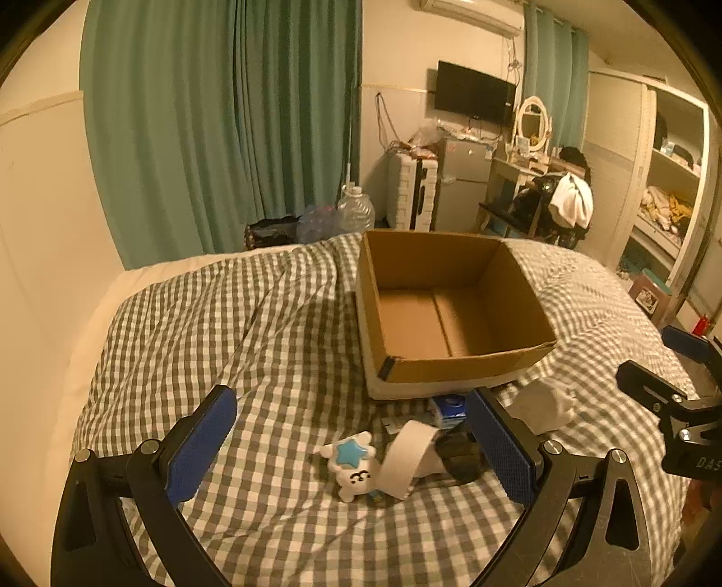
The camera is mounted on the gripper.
Can you tell me which is farther away, the point at (275, 303) or the point at (377, 155)? Tell me briefly.
Answer:
The point at (377, 155).
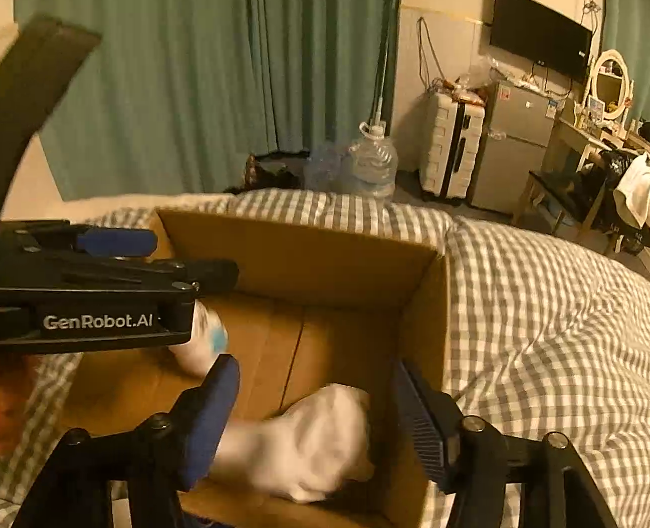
Can you tell me which is farther away, the point at (289, 384) or the point at (158, 265)? Tell me briefly.
Answer:
The point at (289, 384).
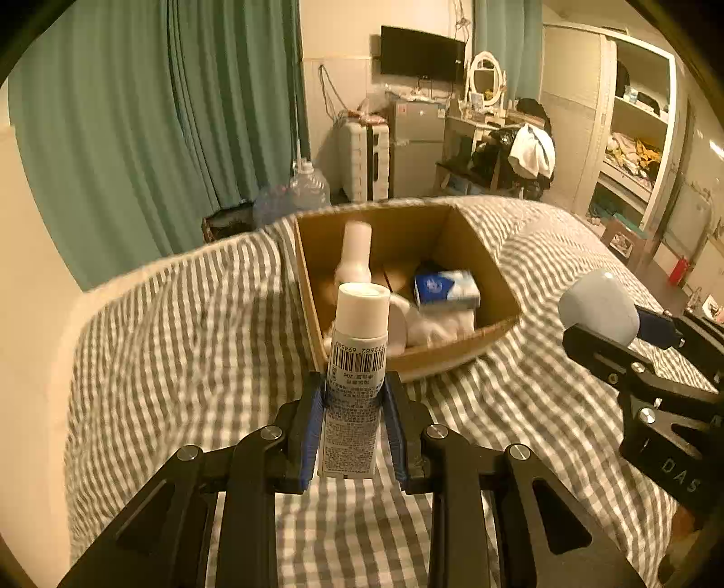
Can you tell me which is farther away, the point at (145, 431) or the point at (494, 169)? Tell me briefly.
Answer:
The point at (494, 169).
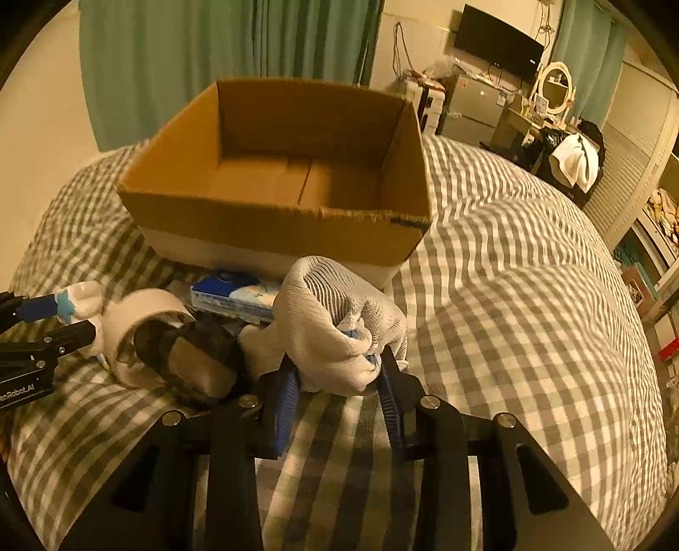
Can you tell me which is farther away, the point at (260, 444) or the point at (272, 209)? Tell me briefly.
Answer:
The point at (272, 209).
